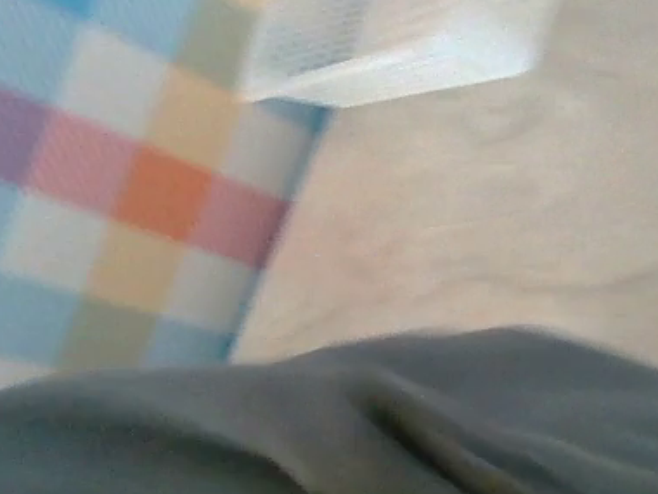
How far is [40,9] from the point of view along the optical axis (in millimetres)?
664

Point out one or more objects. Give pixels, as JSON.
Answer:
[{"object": "t-shirt", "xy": [516, 442]}]

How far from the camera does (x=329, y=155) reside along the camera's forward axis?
710 mm

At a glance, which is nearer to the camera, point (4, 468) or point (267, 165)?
point (4, 468)

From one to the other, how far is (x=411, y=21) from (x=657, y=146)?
333 mm

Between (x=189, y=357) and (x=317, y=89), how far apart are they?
1.218 feet

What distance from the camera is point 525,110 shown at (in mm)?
473

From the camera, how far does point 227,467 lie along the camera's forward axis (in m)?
0.104

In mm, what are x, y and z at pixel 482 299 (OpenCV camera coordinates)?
(102, 35, 448)

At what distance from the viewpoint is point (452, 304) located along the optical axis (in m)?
0.471

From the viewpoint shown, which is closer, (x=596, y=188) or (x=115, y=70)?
(x=596, y=188)

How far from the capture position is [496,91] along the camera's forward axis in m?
0.509

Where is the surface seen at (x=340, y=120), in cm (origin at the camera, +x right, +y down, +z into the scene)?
(1.3, -13.0, 71.5)

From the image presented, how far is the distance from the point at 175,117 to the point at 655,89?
49.9cm

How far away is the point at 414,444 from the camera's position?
0.092 metres

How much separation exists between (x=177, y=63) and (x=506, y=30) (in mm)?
394

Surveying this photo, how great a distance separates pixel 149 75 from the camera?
717 millimetres

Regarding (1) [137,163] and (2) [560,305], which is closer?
(2) [560,305]
